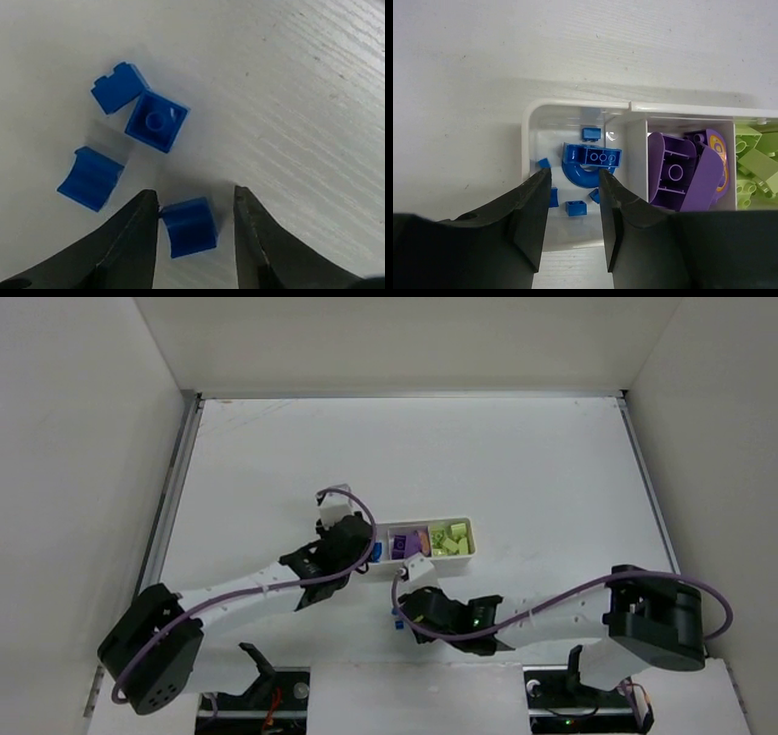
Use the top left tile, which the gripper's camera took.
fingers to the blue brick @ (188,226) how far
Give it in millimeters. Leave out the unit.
9

